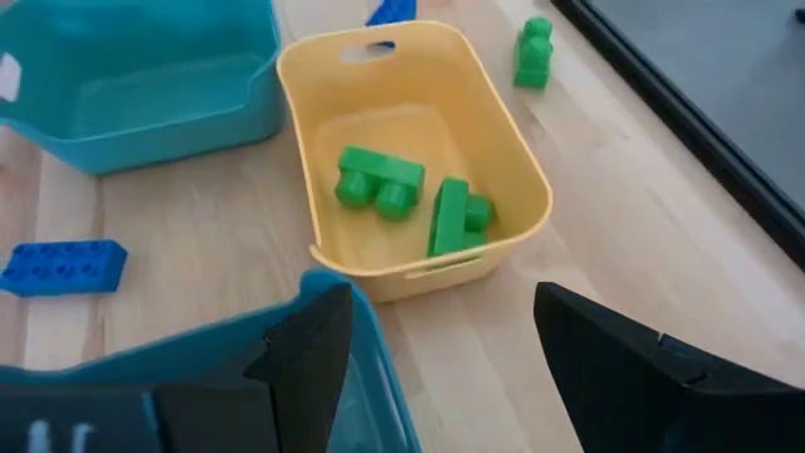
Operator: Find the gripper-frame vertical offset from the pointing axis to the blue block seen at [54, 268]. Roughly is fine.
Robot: Down 6 cm
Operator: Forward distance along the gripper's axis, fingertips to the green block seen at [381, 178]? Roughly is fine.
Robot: 19 cm
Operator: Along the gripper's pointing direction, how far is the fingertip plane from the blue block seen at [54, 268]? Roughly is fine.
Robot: 14 cm
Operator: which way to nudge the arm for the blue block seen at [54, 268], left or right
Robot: Left
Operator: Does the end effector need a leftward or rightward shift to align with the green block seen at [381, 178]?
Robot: Left
